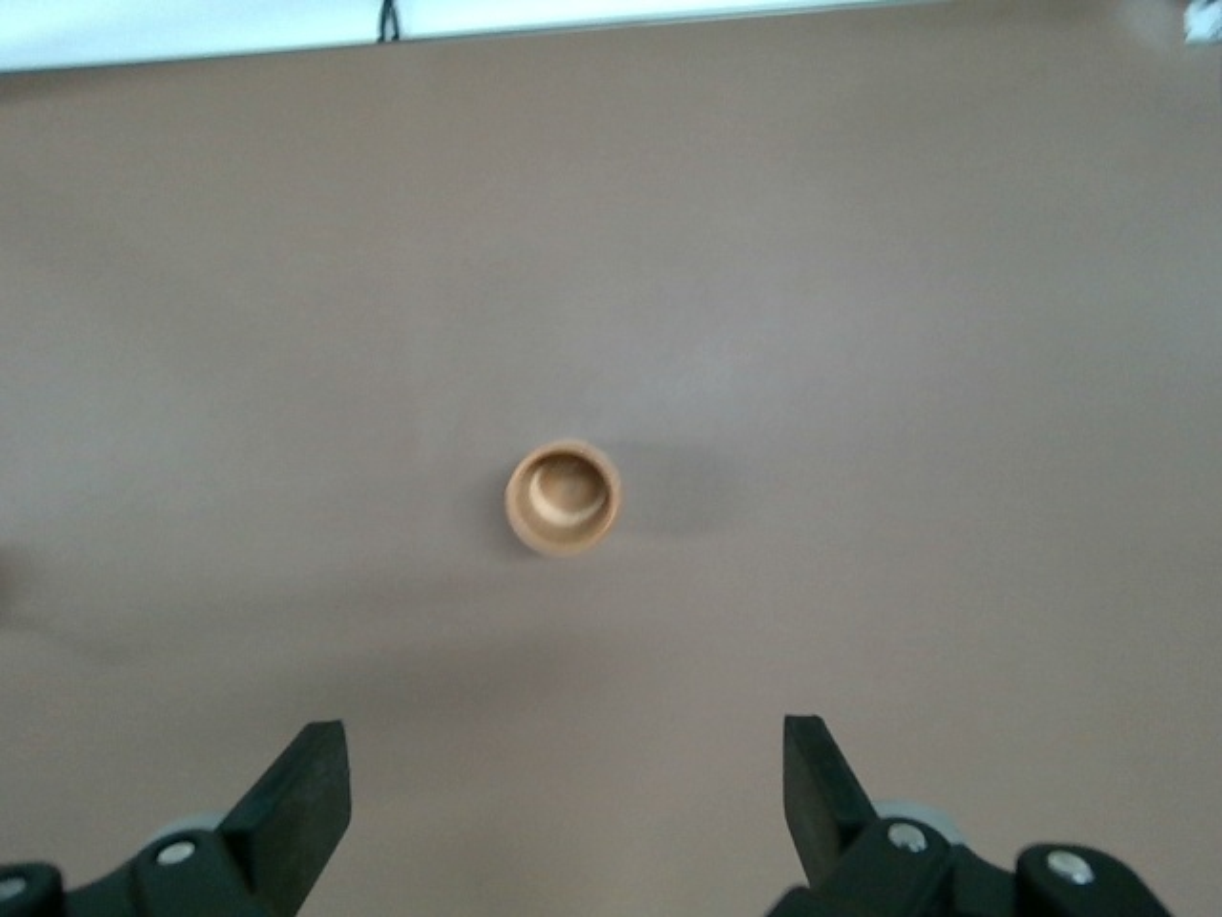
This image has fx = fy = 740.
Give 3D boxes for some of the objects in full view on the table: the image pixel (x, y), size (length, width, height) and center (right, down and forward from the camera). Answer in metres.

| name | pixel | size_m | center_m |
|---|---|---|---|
| small wooden bowl | [564, 497] | [0.087, 0.086, 0.084] | [-0.039, 0.028, 0.613] |

